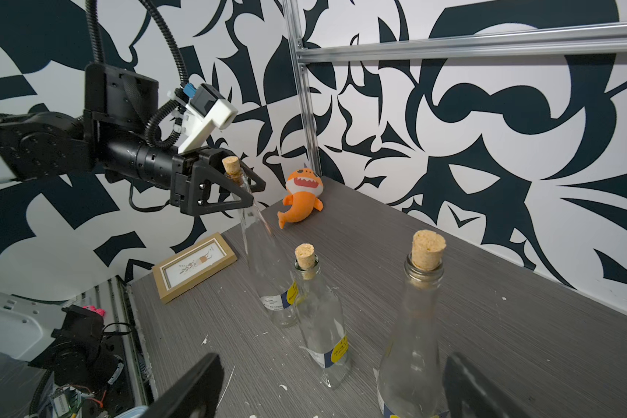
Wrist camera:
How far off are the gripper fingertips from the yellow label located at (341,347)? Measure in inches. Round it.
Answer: 12 in.
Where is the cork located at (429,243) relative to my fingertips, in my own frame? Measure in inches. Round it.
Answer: Right by 2 in, up by 0 in, forward by 3 in.
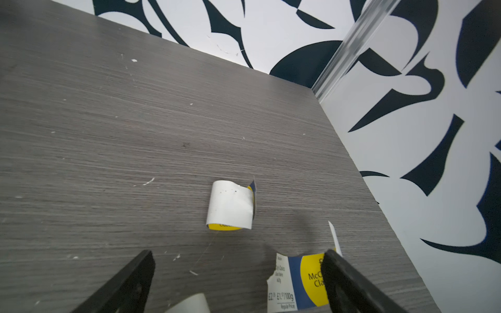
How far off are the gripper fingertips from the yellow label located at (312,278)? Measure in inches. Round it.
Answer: 4 in.
